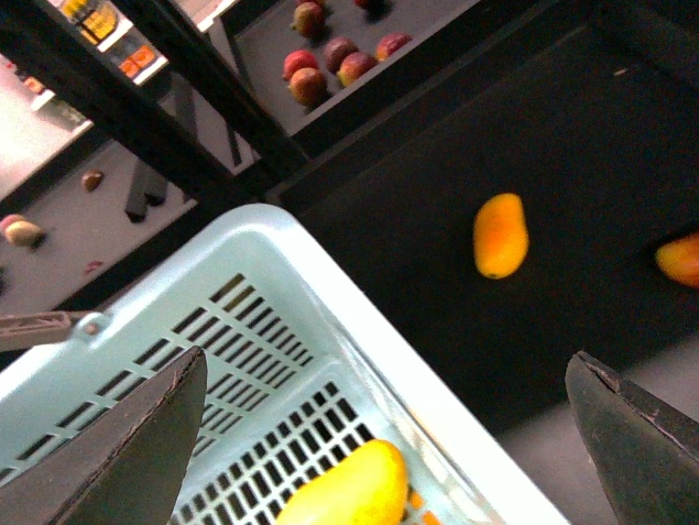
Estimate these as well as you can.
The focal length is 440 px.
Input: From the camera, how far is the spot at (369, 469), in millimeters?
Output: 325 millimeters.
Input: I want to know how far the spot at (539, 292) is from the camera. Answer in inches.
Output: 21.1 inches.
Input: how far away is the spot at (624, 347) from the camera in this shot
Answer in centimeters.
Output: 46.5 centimeters.
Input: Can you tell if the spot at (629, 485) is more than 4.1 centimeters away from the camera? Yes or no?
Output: Yes.
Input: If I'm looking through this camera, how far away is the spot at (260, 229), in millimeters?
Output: 245 millimeters.
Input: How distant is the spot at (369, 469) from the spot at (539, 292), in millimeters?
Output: 327 millimeters.
